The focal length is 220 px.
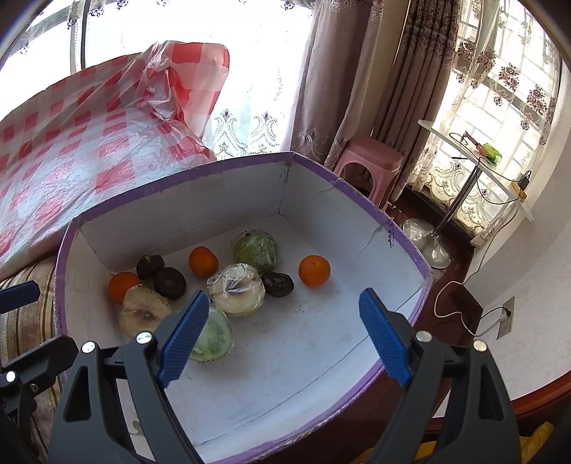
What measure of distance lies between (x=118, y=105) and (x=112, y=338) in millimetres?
583

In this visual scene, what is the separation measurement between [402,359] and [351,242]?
21.9cm

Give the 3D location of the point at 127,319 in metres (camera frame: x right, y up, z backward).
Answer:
(-0.167, -0.090, -0.178)

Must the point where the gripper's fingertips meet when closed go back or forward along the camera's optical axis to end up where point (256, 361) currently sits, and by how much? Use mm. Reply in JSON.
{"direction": "forward", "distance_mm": 79}

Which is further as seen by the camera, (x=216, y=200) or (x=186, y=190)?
(x=216, y=200)

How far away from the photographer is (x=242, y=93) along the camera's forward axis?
2.876 feet

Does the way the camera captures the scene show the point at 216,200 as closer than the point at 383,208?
Yes

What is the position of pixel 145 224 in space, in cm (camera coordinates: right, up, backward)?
(-16.7, 1.3, -22.5)

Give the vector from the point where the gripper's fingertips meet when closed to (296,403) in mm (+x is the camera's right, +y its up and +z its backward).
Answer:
(10, -120, -31)

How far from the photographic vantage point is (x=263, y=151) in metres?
1.156

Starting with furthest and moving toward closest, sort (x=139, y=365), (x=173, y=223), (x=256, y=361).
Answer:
(x=173, y=223)
(x=256, y=361)
(x=139, y=365)

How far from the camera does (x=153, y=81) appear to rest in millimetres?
325

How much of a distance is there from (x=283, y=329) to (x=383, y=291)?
12.9 cm

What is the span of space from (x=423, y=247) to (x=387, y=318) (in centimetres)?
141.4

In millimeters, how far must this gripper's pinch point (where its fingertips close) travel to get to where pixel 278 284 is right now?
122

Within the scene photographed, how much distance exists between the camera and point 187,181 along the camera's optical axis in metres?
0.233

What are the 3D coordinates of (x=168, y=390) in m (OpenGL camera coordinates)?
(-0.121, -0.163, -0.164)

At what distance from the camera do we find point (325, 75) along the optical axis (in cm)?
75.1

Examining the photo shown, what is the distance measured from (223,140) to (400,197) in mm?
1326

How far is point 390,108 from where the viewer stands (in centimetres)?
109.4

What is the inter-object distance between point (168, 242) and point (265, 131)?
97.5 centimetres

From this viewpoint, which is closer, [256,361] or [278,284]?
[256,361]

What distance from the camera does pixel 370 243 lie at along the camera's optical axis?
9.86 inches

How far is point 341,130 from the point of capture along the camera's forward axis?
0.925 m

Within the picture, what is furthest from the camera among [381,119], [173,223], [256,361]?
[381,119]

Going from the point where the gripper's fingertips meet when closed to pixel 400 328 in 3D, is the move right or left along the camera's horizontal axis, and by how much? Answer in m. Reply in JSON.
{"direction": "right", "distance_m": 0.046}

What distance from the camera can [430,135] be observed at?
1064 mm
